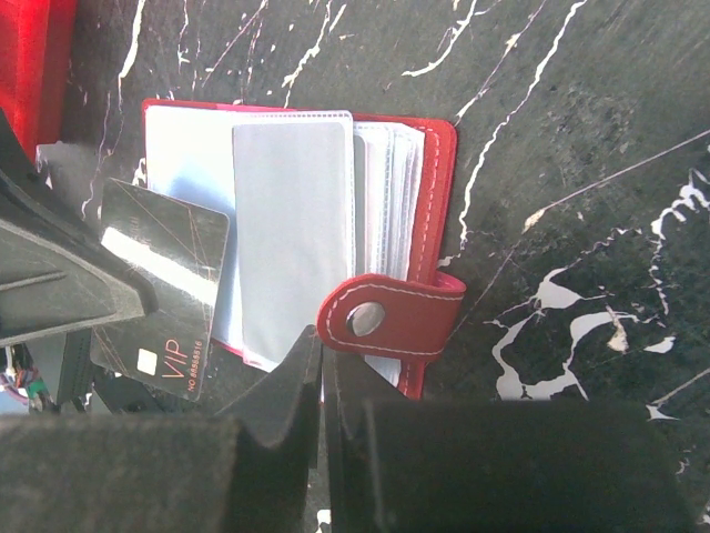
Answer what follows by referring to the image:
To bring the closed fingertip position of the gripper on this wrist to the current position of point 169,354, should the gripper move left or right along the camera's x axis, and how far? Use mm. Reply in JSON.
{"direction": "left", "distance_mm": 70}

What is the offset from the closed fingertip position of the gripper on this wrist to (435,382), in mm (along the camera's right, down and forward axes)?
(35, 15, 0)

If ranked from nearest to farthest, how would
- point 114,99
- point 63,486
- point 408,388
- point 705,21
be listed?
point 63,486 → point 705,21 → point 408,388 → point 114,99

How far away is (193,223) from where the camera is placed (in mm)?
186

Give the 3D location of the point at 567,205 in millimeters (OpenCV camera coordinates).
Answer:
(50, -14, 116)

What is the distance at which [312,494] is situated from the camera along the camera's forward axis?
19.9 cm

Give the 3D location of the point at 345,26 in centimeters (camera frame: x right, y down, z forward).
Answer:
(-0.3, -7.2, 14.5)

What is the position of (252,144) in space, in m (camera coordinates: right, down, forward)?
(-0.035, -0.041, 0.161)

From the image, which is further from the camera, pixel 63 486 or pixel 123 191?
pixel 123 191

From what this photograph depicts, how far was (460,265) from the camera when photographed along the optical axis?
13.6 centimetres

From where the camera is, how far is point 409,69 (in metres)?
0.14

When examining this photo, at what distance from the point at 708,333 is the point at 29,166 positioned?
249 millimetres

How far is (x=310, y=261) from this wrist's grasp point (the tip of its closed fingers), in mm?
23

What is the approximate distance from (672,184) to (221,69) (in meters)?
0.16

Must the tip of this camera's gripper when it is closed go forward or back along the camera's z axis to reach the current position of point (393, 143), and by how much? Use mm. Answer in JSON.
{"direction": "back", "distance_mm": 18}

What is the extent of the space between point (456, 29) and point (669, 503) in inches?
4.73

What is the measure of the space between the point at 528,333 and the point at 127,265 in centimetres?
15.5

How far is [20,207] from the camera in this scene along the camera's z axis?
0.621 feet

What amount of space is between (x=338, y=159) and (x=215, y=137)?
66mm

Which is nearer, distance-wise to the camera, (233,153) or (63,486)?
(63,486)

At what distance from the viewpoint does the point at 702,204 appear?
0.10 metres

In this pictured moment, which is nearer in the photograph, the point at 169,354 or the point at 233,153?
the point at 233,153

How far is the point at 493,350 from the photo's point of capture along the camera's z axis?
0.14 m

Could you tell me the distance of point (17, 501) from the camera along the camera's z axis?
2.9 cm

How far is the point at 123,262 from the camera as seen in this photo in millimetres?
194

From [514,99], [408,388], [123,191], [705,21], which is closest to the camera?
[705,21]

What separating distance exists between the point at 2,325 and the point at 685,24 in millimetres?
245
